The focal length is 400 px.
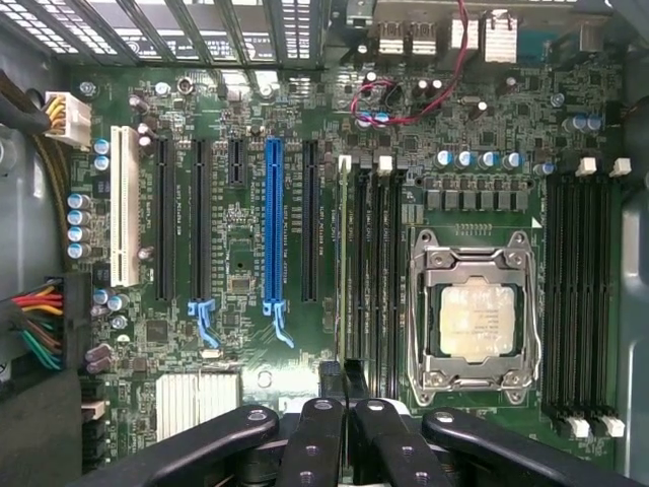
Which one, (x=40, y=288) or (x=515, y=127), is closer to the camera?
(x=40, y=288)

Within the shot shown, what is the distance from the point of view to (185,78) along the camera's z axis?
8.89 inches

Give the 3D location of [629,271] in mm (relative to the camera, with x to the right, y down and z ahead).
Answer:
(183, 14, 236)

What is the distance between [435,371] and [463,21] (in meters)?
0.189

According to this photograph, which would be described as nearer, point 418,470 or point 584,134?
point 418,470

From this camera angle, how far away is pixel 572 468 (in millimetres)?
79

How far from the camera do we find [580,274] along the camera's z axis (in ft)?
0.771

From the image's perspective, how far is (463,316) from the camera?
22.8cm

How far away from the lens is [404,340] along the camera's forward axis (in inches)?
9.15

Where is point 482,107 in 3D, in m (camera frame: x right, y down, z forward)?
(0.088, -0.078, 0.221)

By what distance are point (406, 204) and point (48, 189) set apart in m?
0.199

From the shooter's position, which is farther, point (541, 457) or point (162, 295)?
point (162, 295)

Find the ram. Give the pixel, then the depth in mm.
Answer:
[344, 264], 227 mm

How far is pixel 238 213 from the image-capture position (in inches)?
9.01

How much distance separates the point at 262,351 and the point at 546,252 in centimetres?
17.8

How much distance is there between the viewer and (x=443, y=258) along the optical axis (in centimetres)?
22.9

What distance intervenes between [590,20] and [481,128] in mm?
74

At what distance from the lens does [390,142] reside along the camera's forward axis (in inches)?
9.11

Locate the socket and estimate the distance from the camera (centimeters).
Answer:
(477, 320), 22.9 centimeters
